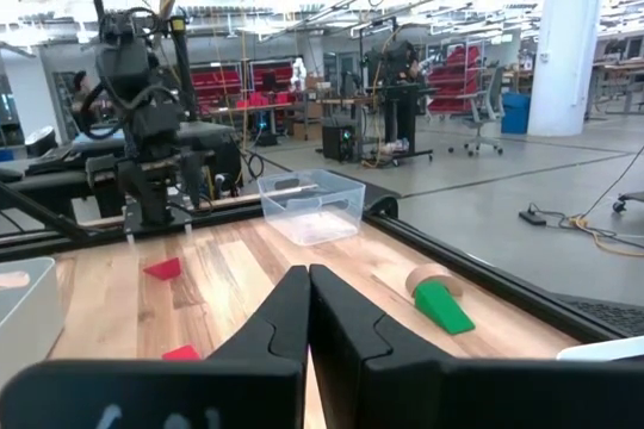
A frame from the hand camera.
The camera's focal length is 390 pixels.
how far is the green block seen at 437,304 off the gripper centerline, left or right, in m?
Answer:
right 0.166
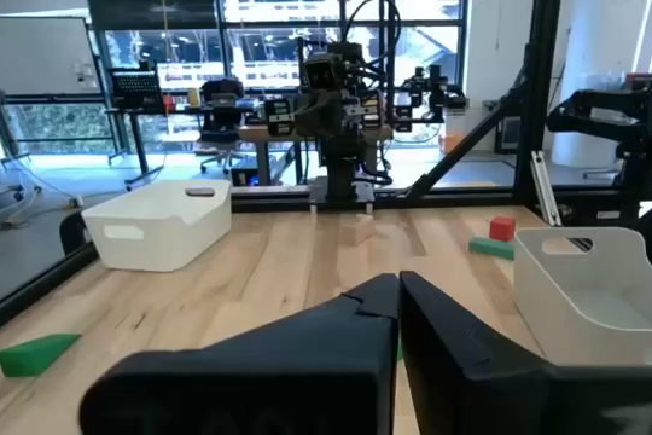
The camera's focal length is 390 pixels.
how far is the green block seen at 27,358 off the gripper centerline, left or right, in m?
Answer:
left 0.309
